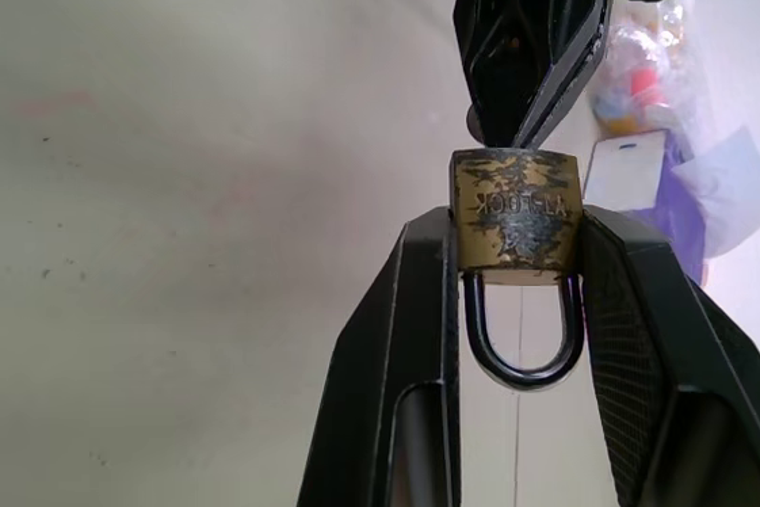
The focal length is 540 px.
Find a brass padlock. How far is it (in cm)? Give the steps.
Pixel: (515, 198)
Opposite edges: (516, 149), (516, 387)
Span in the image = 387 − 149 = 238 px
Real span ≈ 4.0 cm
Depth = focal length × real span ÷ span in the image = 540 × 4.0 ÷ 238 = 9.1 cm
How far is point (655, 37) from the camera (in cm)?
43.3
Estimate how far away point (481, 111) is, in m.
0.105
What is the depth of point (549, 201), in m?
0.092
